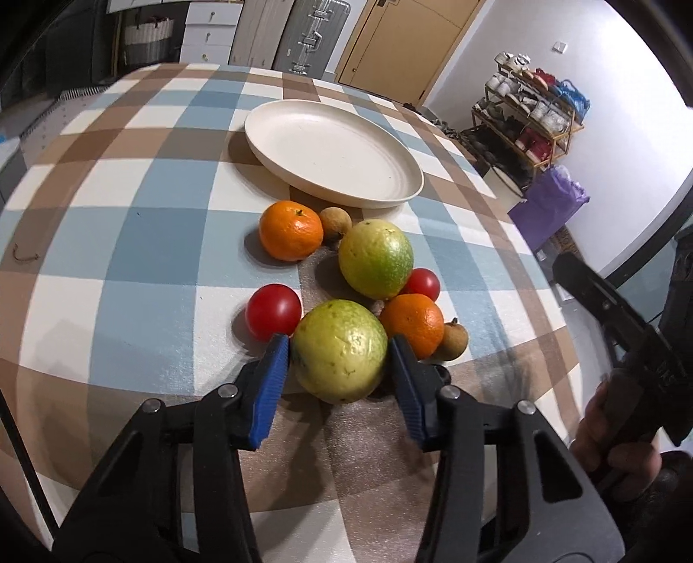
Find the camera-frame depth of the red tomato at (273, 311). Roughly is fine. 0.12 meters
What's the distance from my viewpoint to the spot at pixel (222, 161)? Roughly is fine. 0.21 meters
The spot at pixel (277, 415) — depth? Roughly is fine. 0.12 meters
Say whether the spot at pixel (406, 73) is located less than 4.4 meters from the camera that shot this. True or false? true
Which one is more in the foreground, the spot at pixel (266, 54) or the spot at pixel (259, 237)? the spot at pixel (259, 237)
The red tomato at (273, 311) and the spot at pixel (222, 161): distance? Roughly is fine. 0.16 meters
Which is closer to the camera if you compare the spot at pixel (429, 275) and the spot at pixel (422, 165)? the spot at pixel (429, 275)
